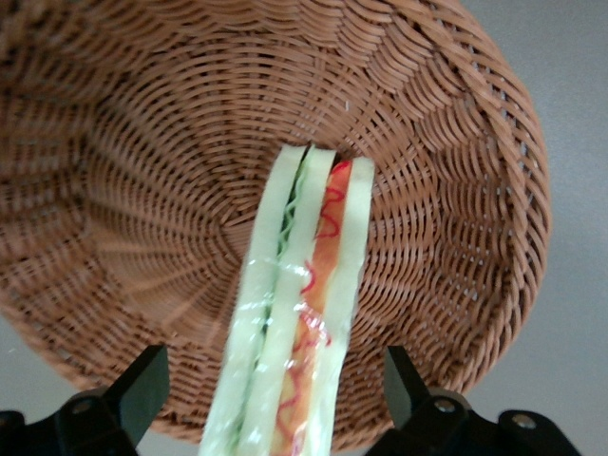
Relative to the camera, pixel [76, 134] is deeper than pixel [284, 16] by four centimetres.
Comparing pixel [328, 48] and pixel [109, 159], the smaller distance from the camera belongs to pixel [328, 48].
Relative to the camera, pixel [25, 202] sits at a depth of twenty centimetres.
